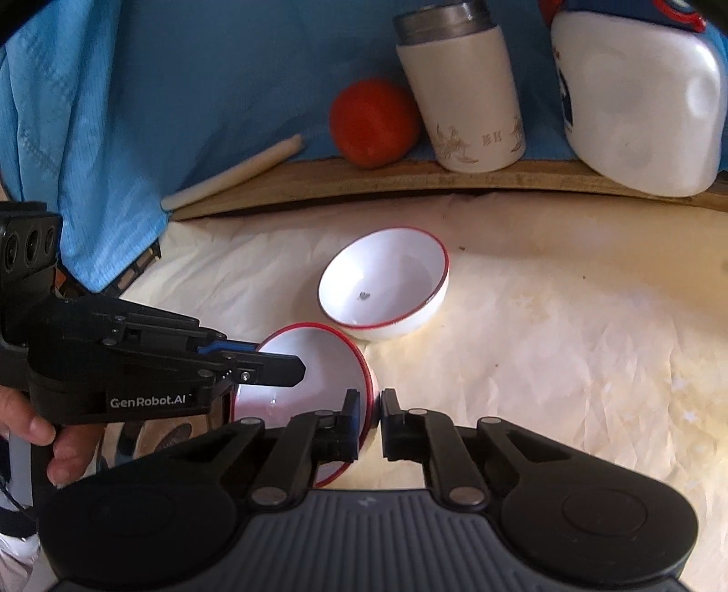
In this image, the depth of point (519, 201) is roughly 0.22 meters.
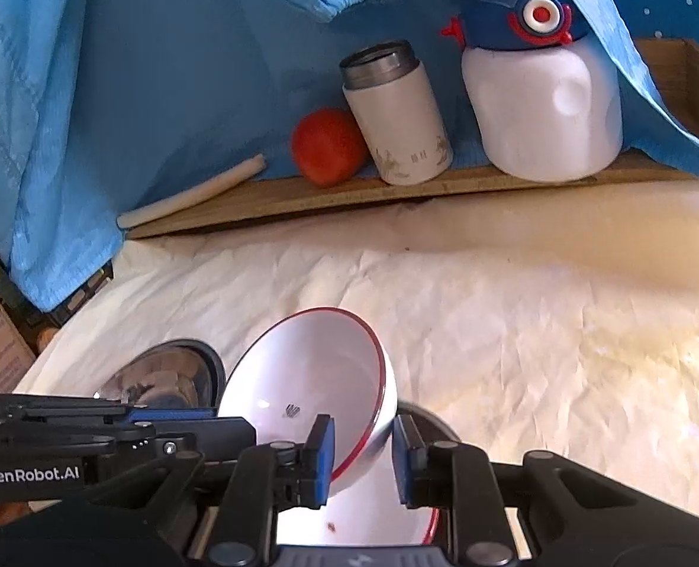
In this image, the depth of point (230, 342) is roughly 0.39 meters.
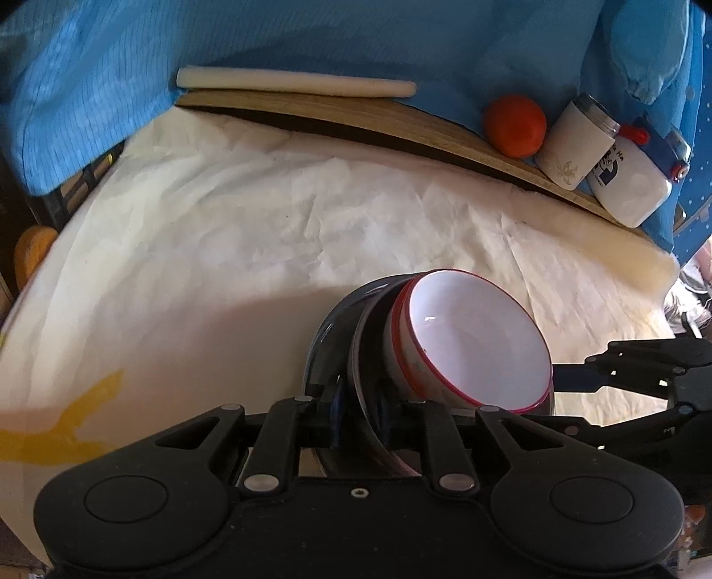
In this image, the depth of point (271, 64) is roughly 0.25 meters.
